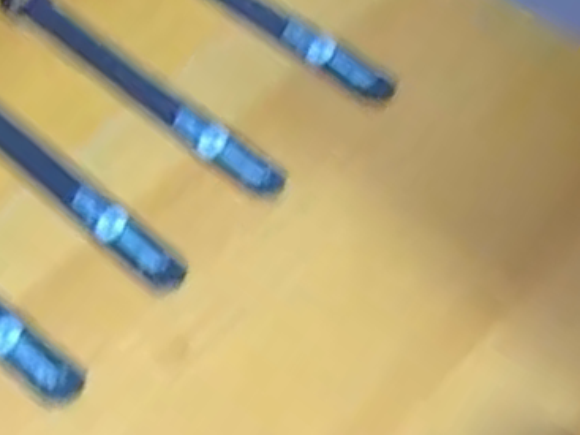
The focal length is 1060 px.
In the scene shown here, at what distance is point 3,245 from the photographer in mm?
457

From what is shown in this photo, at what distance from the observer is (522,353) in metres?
0.412

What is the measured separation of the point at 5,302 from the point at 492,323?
0.655 ft

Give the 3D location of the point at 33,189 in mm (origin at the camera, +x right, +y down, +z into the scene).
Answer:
(-115, -13, 474)

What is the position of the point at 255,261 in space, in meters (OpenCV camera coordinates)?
(-0.015, 0.019, 0.443)

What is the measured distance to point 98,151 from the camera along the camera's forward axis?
0.485 meters

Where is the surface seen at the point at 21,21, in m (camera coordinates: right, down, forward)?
(-0.137, -0.100, 0.541)

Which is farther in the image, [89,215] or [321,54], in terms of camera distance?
[321,54]

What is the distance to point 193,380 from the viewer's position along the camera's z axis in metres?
0.413

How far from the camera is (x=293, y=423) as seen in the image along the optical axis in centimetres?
39.8

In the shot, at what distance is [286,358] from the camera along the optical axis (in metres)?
0.415

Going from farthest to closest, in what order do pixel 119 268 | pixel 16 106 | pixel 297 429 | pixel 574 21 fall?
1. pixel 574 21
2. pixel 16 106
3. pixel 119 268
4. pixel 297 429

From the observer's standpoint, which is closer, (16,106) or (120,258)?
(120,258)

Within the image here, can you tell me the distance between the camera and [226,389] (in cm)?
40.9

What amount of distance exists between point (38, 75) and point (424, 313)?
0.227 m

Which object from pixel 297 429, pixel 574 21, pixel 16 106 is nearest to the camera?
pixel 297 429

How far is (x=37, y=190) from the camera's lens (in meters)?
0.474

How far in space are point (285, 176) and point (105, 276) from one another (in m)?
0.091

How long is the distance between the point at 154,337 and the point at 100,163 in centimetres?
9.5

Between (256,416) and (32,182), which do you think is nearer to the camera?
(256,416)

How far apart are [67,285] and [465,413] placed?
172mm

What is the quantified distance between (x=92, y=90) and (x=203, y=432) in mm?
189

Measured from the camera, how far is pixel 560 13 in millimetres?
1309
